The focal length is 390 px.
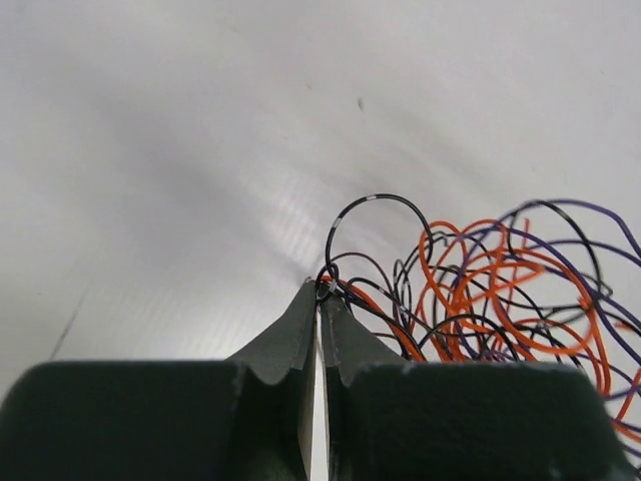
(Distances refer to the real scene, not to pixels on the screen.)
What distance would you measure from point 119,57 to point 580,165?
30.5 cm

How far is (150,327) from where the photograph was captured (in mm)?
240

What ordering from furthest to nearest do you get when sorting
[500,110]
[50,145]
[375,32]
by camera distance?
[500,110], [375,32], [50,145]

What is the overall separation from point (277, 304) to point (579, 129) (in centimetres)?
24.2

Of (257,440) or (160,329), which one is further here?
(160,329)

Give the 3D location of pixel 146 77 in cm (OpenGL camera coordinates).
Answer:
(-8.9, 9.6, -21.7)

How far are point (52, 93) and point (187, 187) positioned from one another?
0.08 meters

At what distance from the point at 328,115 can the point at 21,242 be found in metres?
0.19

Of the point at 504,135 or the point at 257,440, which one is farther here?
the point at 504,135

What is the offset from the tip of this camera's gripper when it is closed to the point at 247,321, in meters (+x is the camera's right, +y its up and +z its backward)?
(-0.037, -0.027, -0.101)

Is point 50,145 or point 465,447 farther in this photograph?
point 50,145

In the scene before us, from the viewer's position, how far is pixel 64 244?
0.22 metres

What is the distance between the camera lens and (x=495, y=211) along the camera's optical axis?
0.27 m

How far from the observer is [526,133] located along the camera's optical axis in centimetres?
26.1

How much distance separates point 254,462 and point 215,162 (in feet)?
0.67

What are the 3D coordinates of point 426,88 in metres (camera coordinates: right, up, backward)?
(0.074, 0.103, -0.245)

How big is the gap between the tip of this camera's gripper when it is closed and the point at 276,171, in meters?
0.11

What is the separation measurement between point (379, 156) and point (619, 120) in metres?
0.18

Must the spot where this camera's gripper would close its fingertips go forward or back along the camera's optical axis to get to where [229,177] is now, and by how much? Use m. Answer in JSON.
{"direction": "forward", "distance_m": 0.084}

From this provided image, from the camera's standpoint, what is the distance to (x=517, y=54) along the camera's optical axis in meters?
0.25

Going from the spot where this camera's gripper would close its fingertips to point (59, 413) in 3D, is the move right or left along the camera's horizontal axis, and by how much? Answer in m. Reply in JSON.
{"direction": "left", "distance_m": 0.018}

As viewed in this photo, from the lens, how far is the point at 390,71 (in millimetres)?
240

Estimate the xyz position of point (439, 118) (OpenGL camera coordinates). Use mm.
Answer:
(84, 86, -250)

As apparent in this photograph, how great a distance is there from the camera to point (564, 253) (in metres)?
0.28

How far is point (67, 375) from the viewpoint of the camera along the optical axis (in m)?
0.03

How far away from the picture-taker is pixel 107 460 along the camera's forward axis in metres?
0.03

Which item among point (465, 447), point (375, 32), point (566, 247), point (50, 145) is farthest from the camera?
point (566, 247)
